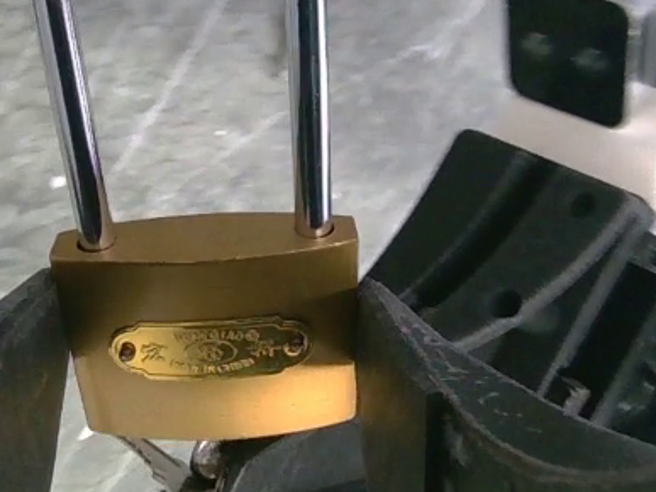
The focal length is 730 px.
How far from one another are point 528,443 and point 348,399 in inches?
2.87

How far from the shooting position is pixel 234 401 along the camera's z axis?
0.14 m

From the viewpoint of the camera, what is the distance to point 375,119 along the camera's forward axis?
1.637 ft

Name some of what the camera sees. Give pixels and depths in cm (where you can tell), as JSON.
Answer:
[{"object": "key", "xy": [156, 460]}, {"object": "brass padlock", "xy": [204, 328], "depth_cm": 13.1}, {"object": "long steel shackle", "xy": [309, 65], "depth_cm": 11.5}]

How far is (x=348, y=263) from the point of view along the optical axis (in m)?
0.13

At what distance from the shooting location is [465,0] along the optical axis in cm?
52.5

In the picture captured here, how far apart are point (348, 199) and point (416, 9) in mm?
135

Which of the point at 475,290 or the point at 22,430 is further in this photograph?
the point at 475,290

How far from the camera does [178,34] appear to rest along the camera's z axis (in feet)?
1.08

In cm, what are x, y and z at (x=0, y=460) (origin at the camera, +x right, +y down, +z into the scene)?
(-4.3, 2.8, 9.3)

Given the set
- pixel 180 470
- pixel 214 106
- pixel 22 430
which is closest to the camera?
pixel 22 430

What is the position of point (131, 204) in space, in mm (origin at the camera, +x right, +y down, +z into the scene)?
(-97, -21, 353)

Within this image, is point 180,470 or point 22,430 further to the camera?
point 180,470

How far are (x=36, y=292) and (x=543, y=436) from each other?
0.09 metres

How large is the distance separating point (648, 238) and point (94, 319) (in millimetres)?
144

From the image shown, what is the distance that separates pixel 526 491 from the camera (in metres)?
0.06

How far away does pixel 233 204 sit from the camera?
1.365ft

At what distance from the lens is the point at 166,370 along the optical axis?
13.3cm
